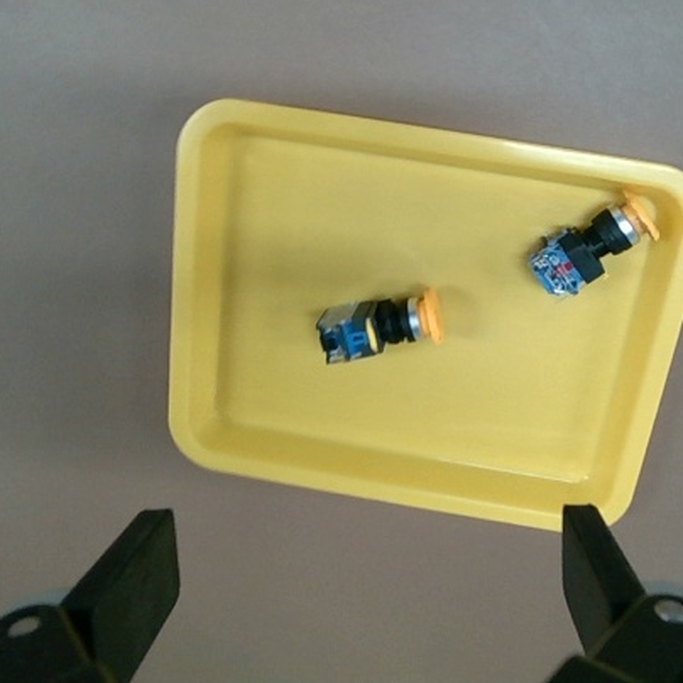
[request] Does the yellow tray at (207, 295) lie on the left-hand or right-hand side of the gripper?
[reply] To center on the yellow tray at (207, 295), the arm must translate left.
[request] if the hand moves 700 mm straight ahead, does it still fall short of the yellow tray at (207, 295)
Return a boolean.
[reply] False
